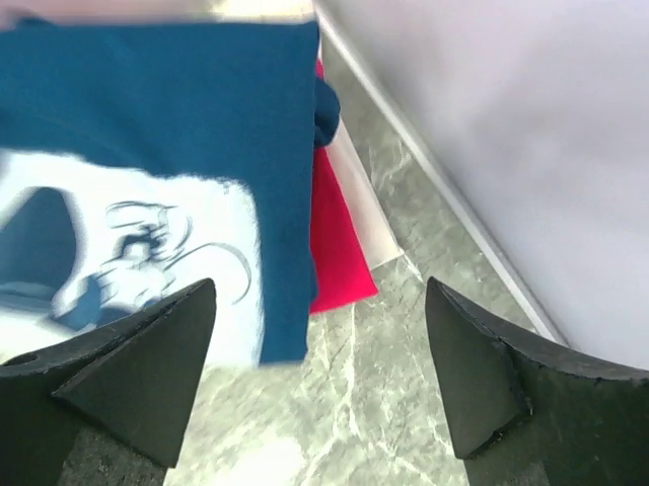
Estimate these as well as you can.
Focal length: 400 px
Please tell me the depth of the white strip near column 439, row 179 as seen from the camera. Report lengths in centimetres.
roughly 35.9 cm

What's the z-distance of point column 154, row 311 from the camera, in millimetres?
roughly 112 mm

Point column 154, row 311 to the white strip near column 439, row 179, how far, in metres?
roughly 0.297 m

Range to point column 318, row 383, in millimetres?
roughly 342 mm

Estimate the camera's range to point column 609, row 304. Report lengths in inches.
roughly 10.5 in

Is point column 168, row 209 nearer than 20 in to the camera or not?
yes

